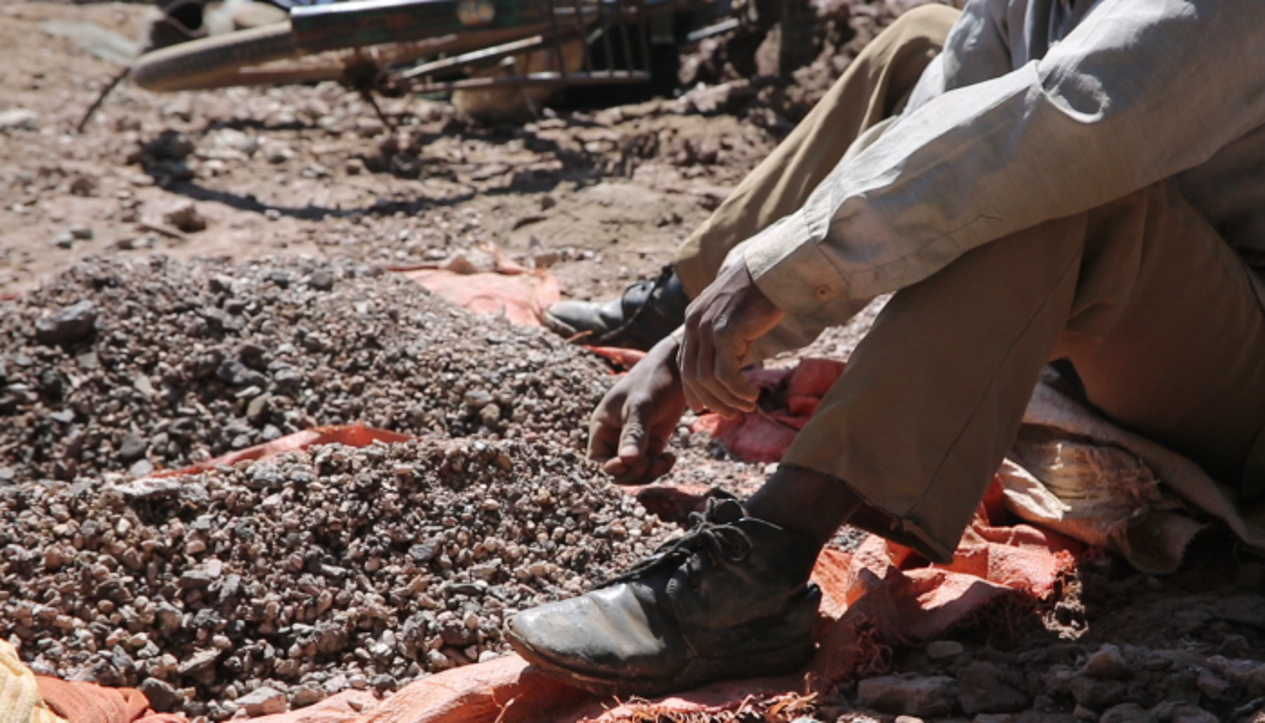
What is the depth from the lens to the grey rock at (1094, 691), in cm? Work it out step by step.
Opposite edges: (1068, 687), (1125, 697)
Actual size across the view ≈ 4.8 cm
Size in the image = √((1125 - 1068)² + (697 - 687)²) = 58 px
Focal length ≈ 3440 px
Distance = focal length · actual size / size in the image = 3440 · 4.8 / 58 = 284.7 cm
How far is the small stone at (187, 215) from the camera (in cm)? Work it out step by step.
Opposite edges: (162, 217), (205, 217)
Actual size across the view ≈ 6.6 cm
Size in the image = 205 - 162 = 43 px
Distance = focal length · actual size / size in the image = 3440 · 6.6 / 43 = 528.0 cm
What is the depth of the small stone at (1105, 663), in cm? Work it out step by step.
Opposite edges: (1081, 670), (1128, 670)
Actual size across the view ≈ 3.9 cm
Size in the image = 1128 - 1081 = 47 px
Distance = focal length · actual size / size in the image = 3440 · 3.9 / 47 = 285.4 cm
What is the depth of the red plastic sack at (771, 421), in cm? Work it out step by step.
Opposite edges: (814, 357), (740, 460)
Actual size across the view ≈ 13.4 cm
Size in the image = √((814 - 740)² + (460 - 357)²) = 127 px
Distance = focal length · actual size / size in the image = 3440 · 13.4 / 127 = 363.0 cm
